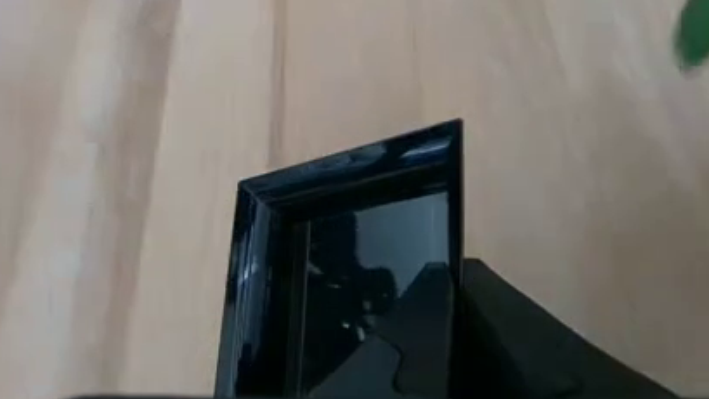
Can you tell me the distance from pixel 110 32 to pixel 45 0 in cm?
4.9

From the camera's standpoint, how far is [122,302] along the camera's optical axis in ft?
0.570

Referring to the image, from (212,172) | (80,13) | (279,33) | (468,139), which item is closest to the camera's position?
(468,139)

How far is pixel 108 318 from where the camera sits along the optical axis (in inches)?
6.79

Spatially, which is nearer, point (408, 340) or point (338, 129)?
point (408, 340)

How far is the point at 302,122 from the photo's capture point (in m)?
0.188

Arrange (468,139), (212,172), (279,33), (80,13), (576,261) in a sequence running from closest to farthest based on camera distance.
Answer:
(576,261) → (468,139) → (212,172) → (279,33) → (80,13)

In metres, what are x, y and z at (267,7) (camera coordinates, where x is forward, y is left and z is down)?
(0.220, 0.033, -0.075)

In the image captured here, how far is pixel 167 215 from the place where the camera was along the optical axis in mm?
185

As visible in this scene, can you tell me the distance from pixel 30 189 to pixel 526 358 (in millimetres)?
196

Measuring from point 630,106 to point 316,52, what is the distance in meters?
0.107

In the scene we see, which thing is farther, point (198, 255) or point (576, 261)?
point (198, 255)

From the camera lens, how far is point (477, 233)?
15.3cm

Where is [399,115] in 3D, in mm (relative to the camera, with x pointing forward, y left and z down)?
(179, -15, -27)

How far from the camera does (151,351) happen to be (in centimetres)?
16.4

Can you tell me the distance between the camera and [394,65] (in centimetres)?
18.9

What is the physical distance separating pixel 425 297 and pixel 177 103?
15.1 cm

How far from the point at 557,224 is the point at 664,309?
0.033 meters

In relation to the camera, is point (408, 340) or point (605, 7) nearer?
point (408, 340)

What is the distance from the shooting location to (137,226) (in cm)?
18.6

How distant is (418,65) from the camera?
0.187 meters

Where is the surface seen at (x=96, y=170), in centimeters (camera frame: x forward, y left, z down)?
(20.2, 9.0, -1.0)

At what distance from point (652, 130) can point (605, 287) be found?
0.049 meters
